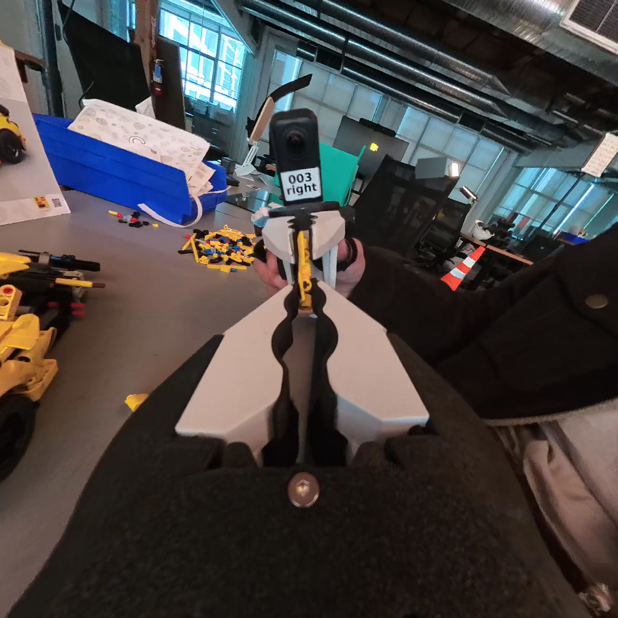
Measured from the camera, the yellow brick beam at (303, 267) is 15 cm away.
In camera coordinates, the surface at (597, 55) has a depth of 259 cm.
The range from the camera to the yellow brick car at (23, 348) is 15 cm.
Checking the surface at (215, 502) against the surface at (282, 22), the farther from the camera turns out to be the surface at (282, 22).
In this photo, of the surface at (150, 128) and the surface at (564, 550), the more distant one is the surface at (150, 128).
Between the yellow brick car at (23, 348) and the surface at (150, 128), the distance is 60 cm.
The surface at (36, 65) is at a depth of 138 cm.
